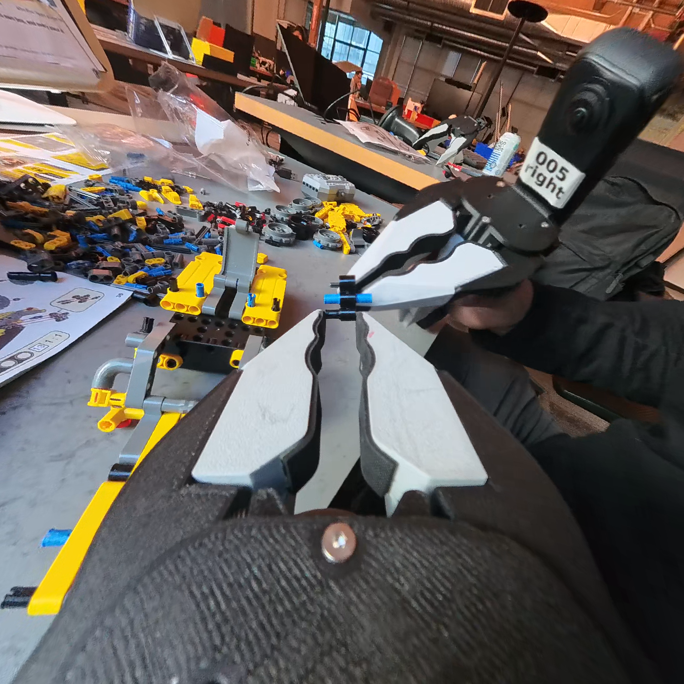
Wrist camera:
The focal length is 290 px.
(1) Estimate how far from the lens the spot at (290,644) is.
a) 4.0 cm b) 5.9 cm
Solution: a
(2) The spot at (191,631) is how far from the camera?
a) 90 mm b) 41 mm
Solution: b
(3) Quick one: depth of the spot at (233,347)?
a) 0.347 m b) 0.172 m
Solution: b
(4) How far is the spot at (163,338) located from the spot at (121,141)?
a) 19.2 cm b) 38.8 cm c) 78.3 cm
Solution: b
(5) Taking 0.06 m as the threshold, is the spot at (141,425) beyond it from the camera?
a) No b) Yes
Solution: b
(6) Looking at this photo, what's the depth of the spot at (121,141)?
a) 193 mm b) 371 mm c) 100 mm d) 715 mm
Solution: b
